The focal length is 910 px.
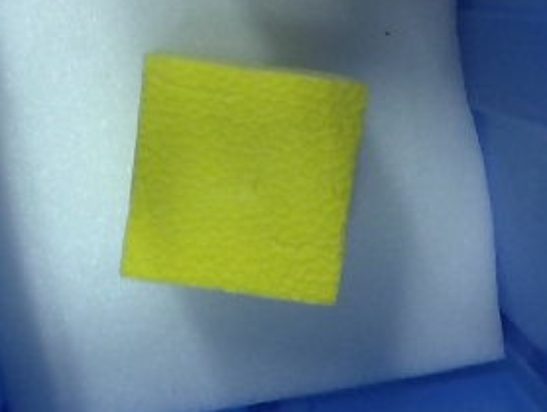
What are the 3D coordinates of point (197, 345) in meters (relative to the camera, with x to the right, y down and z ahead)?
(-0.026, 0.048, 0.317)

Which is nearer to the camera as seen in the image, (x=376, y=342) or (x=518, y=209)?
(x=518, y=209)

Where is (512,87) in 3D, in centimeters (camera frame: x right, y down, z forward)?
(6.7, -3.4, 26.2)

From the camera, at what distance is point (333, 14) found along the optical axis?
11.76 inches

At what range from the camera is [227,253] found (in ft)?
0.808

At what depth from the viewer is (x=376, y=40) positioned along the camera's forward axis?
30.1 cm

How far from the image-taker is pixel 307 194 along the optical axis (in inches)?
9.64

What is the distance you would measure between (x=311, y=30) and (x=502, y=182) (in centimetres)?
7.8

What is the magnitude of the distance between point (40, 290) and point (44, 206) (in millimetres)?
29

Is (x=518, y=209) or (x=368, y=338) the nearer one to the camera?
(x=518, y=209)

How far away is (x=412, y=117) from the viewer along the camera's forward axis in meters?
0.307

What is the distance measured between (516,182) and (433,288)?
5.5 cm

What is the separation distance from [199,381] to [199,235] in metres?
0.091

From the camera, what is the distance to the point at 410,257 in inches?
12.43

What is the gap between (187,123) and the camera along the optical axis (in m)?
0.239

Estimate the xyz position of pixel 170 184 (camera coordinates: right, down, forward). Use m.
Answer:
(-0.028, -0.006, 0.242)

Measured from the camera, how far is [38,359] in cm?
31.3

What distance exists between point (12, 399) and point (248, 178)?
0.438ft

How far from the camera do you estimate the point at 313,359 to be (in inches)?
12.61

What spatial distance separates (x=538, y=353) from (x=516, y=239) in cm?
3.5
